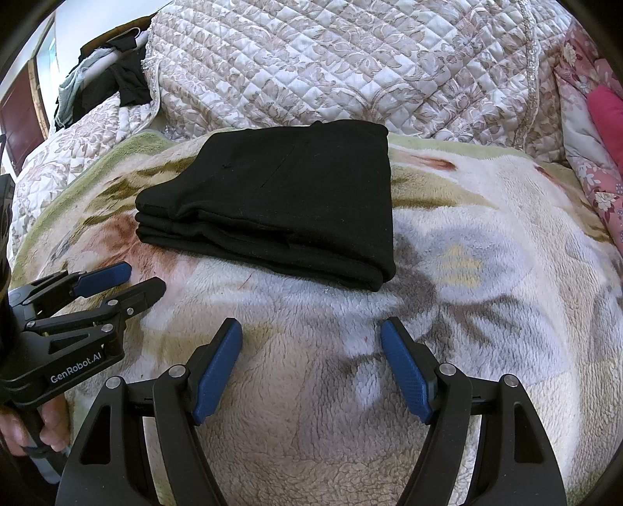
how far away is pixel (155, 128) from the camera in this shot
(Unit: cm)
41.4 cm
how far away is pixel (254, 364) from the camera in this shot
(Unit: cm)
10.2 cm
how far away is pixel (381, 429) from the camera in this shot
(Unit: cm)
7.6 cm
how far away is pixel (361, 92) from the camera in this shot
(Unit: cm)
29.9 cm
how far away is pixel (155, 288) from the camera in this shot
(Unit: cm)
13.4 cm
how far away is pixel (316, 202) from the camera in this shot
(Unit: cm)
13.9 cm
